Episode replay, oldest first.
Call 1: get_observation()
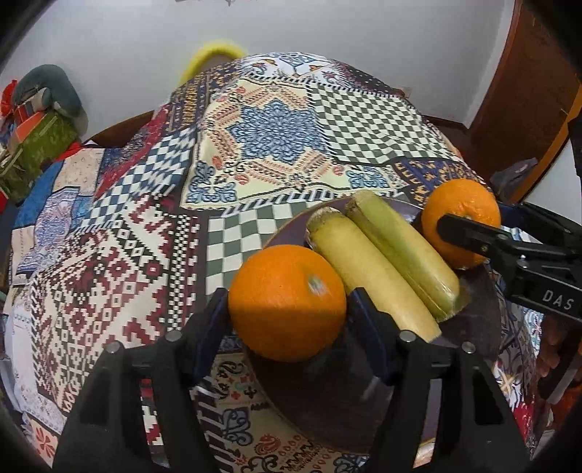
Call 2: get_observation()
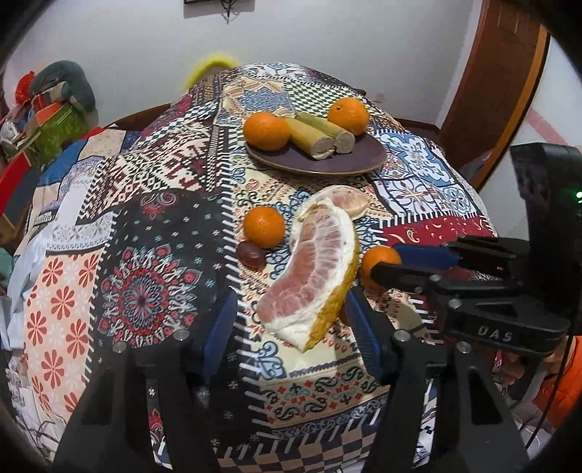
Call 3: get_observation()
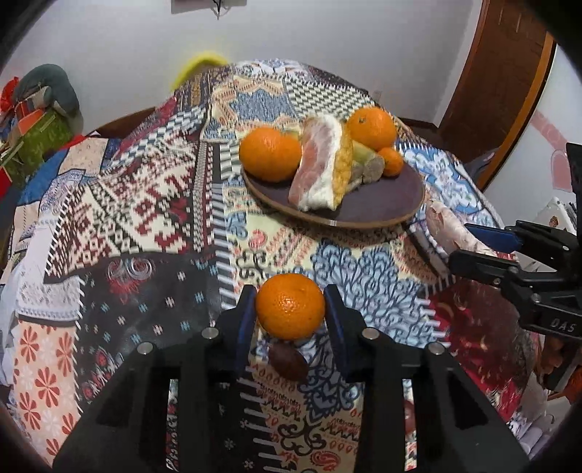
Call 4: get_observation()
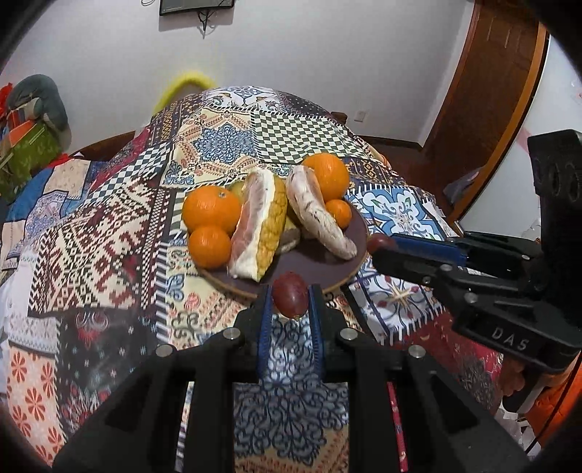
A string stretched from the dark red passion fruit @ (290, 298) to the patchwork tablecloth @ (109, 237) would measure 21 cm.
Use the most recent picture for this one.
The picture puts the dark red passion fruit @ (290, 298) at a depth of 11 cm.
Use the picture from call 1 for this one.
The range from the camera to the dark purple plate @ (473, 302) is 13 cm.
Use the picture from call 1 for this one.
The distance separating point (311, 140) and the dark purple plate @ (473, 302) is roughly 24 cm.
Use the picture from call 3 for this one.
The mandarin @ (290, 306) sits 10 cm from the camera.
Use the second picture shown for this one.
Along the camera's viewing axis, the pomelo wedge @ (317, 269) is 15 cm out.
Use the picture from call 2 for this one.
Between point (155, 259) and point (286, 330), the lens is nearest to point (286, 330).
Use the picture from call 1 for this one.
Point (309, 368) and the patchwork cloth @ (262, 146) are 23 cm apart.
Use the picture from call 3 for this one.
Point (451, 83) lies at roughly 133 cm from the camera.
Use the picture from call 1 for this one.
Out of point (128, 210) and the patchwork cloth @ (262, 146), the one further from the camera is the patchwork cloth @ (262, 146).
